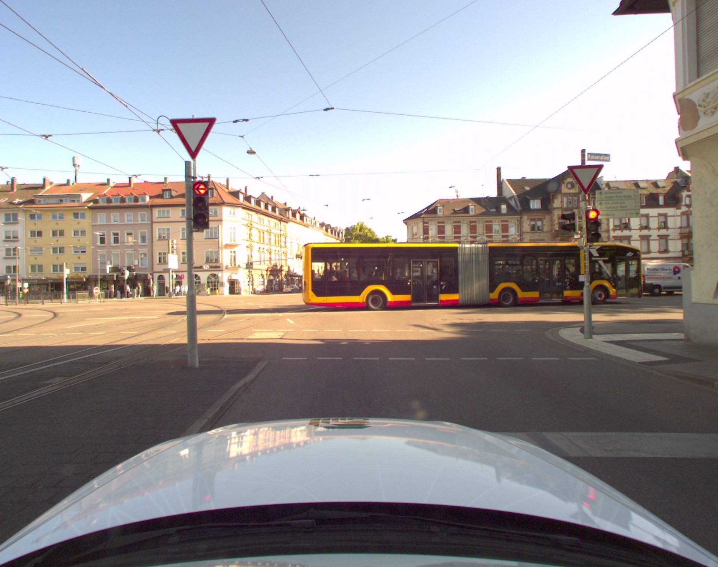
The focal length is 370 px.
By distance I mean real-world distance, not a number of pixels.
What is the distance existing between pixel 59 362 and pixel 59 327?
744cm

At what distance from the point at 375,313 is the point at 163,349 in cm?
944

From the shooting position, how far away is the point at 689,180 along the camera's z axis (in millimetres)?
7928

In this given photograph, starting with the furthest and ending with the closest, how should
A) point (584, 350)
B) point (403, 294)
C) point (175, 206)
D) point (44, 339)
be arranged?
1. point (175, 206)
2. point (403, 294)
3. point (44, 339)
4. point (584, 350)

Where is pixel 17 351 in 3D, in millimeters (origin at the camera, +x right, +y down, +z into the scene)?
(-7622, 1491, 7682)

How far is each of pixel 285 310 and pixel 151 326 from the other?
6.91 metres

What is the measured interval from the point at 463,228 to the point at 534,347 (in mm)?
52964

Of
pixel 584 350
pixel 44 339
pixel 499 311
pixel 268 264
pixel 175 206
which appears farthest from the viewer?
pixel 268 264

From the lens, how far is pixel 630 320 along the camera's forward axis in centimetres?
1236

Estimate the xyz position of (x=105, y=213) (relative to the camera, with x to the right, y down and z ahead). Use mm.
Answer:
(-40468, -10952, 55609)

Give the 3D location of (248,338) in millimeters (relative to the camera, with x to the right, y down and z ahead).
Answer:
(-2779, 1355, 8991)

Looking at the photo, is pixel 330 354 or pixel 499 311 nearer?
pixel 330 354

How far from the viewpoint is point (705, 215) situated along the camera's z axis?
7757 mm

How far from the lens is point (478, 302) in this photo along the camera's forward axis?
18501mm

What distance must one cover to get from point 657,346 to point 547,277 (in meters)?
12.6

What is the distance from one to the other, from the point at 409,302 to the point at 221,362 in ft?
40.0

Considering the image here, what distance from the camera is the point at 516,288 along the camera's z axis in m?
18.9

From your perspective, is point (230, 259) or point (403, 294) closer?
point (403, 294)

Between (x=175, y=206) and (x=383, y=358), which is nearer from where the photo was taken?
(x=383, y=358)

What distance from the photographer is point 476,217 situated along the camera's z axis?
5858 centimetres

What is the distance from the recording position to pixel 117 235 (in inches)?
2192

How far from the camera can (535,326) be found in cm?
1169

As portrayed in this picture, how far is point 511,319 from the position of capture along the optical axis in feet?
44.0
